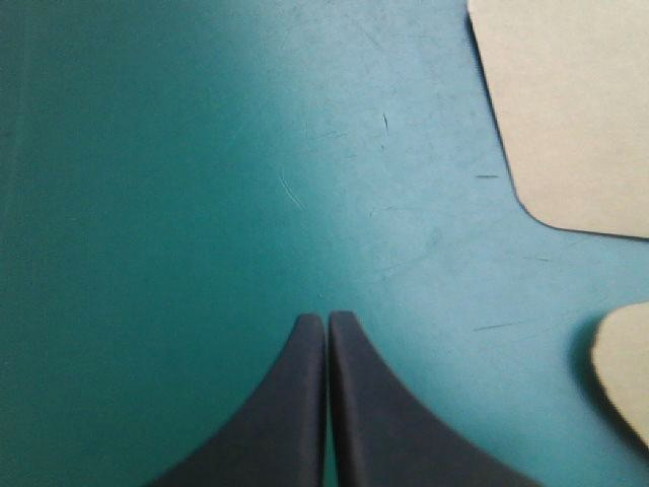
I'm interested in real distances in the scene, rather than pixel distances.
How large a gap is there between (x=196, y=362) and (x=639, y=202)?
0.183 m

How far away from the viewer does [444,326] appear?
0.193 meters

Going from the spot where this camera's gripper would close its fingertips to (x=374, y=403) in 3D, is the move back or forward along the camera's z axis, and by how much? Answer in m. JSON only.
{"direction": "back", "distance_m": 0.042}

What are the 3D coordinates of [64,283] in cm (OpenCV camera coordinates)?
(-11.2, 2.9, 22.2)

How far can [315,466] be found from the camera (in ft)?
0.209

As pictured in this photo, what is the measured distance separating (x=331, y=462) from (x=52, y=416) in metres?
0.118

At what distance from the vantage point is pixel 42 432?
20.6cm

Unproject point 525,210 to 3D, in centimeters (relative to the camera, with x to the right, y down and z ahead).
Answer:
(8.1, -0.3, 20.0)

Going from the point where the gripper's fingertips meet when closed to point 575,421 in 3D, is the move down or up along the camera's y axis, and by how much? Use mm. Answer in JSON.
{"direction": "down", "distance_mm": 40}

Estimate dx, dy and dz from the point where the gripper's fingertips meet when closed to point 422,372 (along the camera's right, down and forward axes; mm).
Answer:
(37, 27, 70)

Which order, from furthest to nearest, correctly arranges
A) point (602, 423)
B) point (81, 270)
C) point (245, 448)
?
point (81, 270) > point (602, 423) > point (245, 448)

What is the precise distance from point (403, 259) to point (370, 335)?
3.3 cm

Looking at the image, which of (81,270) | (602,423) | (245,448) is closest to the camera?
(245,448)

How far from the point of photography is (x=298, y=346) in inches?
3.86

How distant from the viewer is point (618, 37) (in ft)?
0.696

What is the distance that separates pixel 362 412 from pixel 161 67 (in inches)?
8.51

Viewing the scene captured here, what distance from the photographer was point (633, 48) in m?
0.210

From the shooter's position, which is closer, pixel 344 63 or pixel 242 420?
pixel 242 420

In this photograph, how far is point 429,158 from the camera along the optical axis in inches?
8.37

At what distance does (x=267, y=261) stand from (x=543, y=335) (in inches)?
4.34

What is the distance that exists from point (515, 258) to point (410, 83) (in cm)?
8.8

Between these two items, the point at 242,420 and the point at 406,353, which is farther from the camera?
the point at 406,353

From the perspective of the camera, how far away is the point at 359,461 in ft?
0.205

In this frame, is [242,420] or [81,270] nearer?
[242,420]

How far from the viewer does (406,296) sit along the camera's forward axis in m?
0.198

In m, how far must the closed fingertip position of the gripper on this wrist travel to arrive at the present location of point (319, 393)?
0.031

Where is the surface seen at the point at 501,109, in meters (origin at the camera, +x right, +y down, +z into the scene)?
(0.076, -0.046, 0.212)
